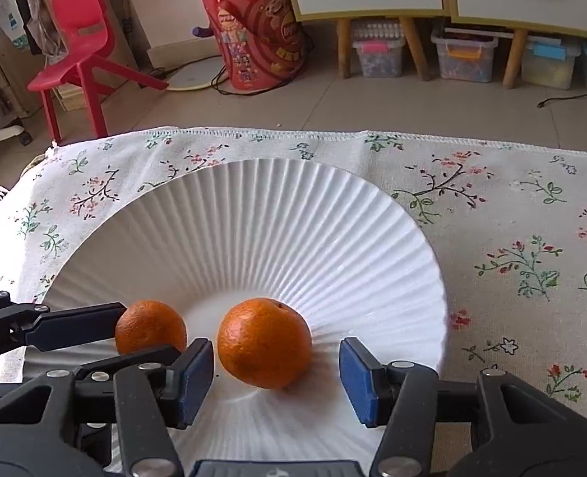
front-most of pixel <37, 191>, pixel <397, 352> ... Pixel <397, 352>.
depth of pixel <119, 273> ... 23.3 centimeters.
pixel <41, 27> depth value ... 117.6 centimeters.
